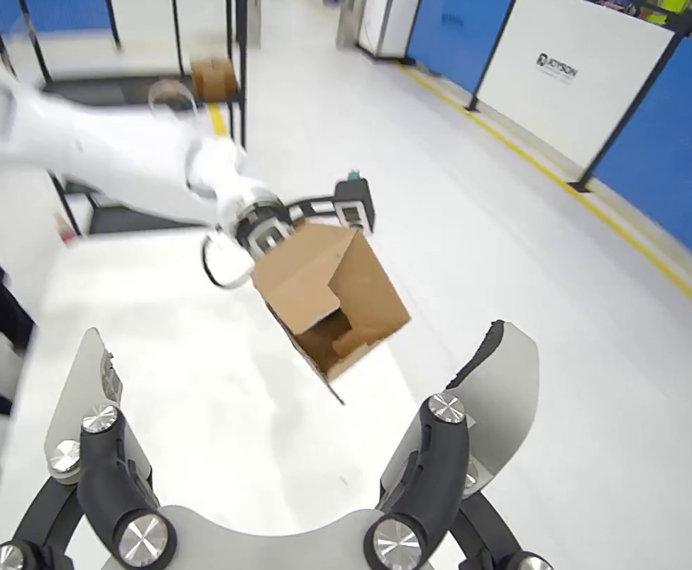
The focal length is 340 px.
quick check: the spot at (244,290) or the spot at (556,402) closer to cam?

The spot at (244,290).

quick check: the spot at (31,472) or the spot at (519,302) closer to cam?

The spot at (31,472).

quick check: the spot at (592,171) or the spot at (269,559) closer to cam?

The spot at (269,559).

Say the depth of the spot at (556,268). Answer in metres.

The spot at (556,268) sits about 2.05 m away.

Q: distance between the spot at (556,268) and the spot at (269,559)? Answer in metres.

Somewhere around 2.29 m.

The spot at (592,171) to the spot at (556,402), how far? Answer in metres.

It comes to 2.08 m.

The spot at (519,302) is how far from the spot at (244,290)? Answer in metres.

I'd say 1.54 m.

